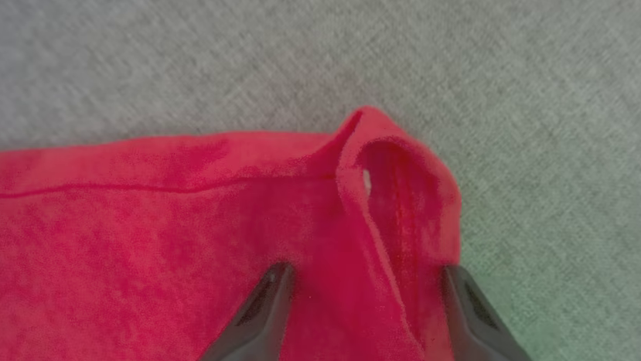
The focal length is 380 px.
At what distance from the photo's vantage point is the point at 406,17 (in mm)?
96

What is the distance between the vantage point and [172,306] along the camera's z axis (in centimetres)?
10.2

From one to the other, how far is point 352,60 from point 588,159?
0.226 ft

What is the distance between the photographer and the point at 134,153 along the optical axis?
98mm

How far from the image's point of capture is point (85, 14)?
9.4cm

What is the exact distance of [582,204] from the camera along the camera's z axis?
9.6 cm

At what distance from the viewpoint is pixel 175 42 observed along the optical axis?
0.311 feet

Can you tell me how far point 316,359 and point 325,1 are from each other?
0.303ft

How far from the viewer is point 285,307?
0.093m

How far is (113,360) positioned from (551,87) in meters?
0.136

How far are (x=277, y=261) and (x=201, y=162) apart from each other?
0.032 metres

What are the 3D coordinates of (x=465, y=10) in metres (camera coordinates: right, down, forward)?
(0.037, -0.043, 0.096)

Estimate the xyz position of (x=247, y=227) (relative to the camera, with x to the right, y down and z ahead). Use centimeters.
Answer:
(-1.9, 1.2, 10.1)

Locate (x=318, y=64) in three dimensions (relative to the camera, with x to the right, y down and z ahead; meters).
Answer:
(0.000, -0.028, 0.095)

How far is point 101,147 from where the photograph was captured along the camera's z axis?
0.098 metres

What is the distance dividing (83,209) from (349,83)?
73mm

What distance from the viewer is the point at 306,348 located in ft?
0.336
